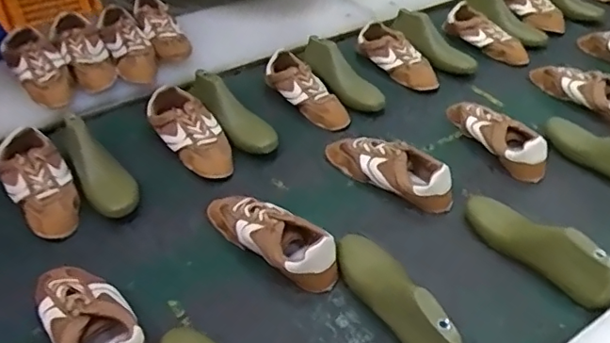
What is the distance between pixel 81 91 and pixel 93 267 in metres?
0.389

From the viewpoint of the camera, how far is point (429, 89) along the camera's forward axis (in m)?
1.212

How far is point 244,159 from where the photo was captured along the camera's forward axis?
3.345 ft

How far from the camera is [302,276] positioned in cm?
79.4

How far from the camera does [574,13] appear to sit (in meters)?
1.409

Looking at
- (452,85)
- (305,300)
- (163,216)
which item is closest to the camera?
(305,300)

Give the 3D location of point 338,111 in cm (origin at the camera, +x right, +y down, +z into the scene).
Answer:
(6.7, -11.9, 110.3)

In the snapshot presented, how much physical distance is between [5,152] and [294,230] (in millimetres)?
505

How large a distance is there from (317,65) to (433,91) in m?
0.262

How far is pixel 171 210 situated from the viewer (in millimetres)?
906

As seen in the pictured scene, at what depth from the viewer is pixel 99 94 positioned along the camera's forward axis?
105.9cm

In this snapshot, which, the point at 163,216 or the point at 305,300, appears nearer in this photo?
the point at 305,300

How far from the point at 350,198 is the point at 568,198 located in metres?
0.385

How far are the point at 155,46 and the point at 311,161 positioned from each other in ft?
1.304

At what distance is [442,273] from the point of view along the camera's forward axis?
848 millimetres

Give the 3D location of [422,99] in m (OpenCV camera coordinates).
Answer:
(0.254, -0.156, 1.200)

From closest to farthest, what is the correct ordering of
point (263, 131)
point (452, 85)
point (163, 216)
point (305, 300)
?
point (305, 300), point (163, 216), point (263, 131), point (452, 85)

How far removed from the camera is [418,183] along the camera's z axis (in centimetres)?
93.8

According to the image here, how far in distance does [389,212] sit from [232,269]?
0.288 m

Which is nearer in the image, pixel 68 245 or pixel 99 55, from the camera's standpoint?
pixel 68 245

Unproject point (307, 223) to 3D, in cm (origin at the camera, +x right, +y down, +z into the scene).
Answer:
(0.4, 7.8, 82.7)

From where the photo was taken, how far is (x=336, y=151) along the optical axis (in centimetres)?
102.4
